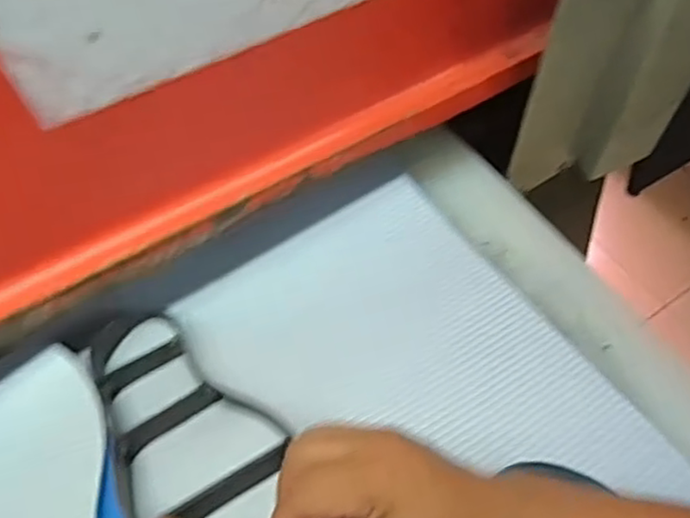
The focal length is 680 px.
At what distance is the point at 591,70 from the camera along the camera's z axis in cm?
55.3

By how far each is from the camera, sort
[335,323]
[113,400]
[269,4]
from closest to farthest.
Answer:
[269,4] → [113,400] → [335,323]

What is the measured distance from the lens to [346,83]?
0.548 meters

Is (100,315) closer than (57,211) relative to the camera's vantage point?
No

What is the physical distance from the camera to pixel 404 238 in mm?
544

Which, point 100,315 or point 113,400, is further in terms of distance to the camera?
point 100,315

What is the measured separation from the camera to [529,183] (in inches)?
26.77

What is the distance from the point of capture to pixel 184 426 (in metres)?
0.457

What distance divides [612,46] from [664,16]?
48mm

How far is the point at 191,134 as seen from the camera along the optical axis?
1.734 feet

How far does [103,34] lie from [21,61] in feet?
0.142

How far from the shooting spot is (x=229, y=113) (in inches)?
21.09

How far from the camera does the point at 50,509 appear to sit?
0.463 meters

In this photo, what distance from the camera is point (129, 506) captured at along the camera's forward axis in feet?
1.435

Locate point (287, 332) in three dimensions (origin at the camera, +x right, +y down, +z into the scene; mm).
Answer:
(-40, 55, 542)

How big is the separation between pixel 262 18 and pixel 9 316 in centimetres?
24.7

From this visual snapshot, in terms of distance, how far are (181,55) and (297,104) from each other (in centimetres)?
12.2

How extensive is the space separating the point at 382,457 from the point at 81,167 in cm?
29.8

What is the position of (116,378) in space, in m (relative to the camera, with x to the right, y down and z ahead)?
(-0.148, 0.079, 0.502)

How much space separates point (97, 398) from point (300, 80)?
266 mm

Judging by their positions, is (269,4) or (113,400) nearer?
(269,4)

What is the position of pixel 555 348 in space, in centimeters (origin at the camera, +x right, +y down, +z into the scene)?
(15.5, 6.6, 48.6)

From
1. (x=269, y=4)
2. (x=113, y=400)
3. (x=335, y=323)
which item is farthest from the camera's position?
(x=335, y=323)
